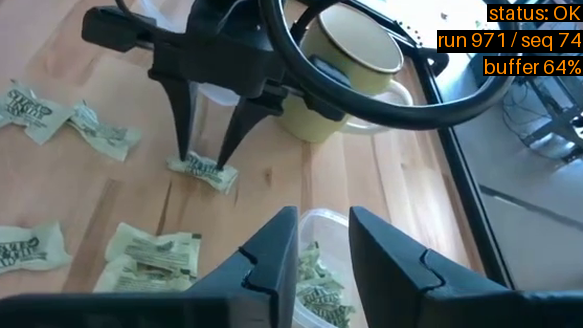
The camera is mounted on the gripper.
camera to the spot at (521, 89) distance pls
3.2m
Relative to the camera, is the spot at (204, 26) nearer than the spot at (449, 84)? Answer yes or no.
yes
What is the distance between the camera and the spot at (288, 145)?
0.4m
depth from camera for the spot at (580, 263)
2.2m
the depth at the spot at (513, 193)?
2.3m
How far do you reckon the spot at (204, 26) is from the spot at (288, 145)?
0.2m
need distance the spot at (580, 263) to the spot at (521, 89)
1.7m
